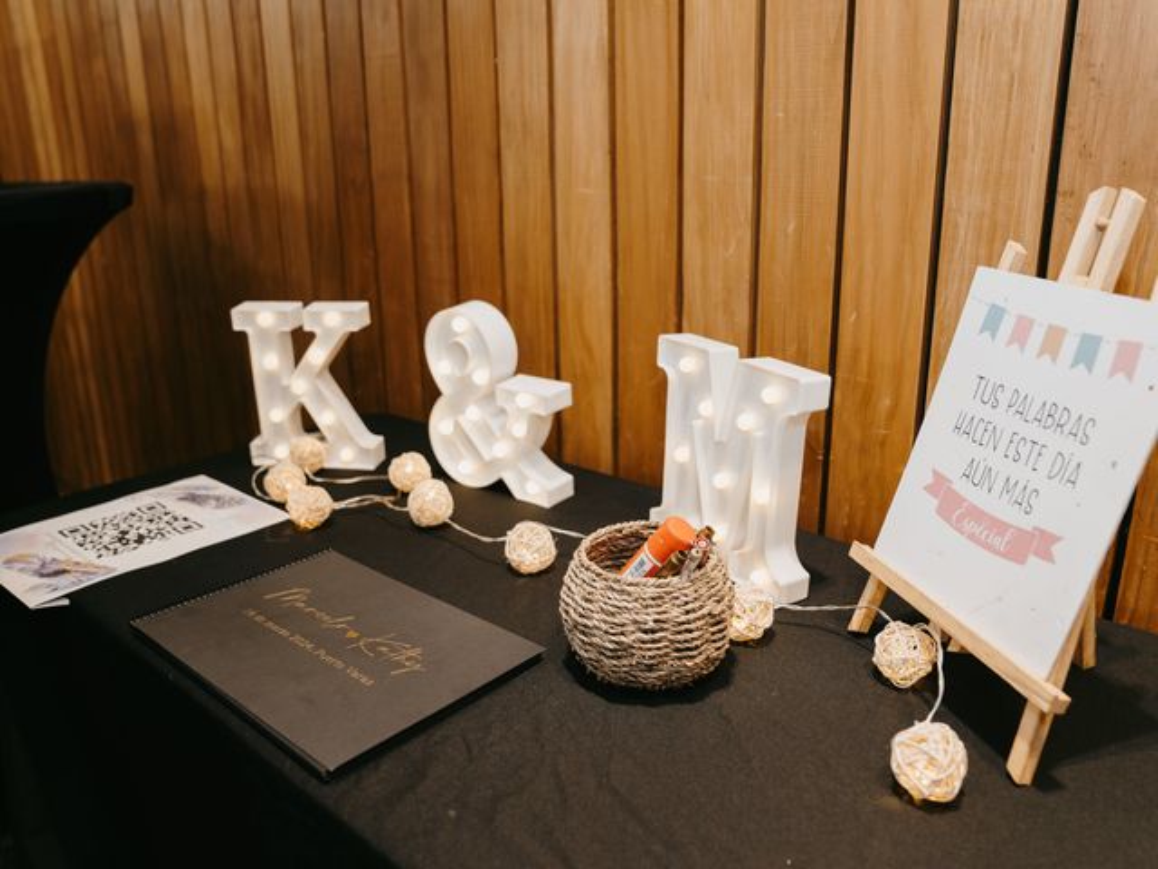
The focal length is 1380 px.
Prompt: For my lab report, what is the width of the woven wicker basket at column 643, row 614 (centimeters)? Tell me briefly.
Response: Around 13.4 centimeters across.

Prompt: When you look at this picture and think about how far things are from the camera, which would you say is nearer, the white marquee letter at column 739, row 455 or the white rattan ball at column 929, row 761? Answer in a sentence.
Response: The white rattan ball is closer to the camera.

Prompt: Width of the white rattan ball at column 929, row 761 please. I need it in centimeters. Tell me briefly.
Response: Maybe 5.6 centimeters.

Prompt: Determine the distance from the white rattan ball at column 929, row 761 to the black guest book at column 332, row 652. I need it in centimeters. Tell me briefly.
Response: Just about 48.0 centimeters.

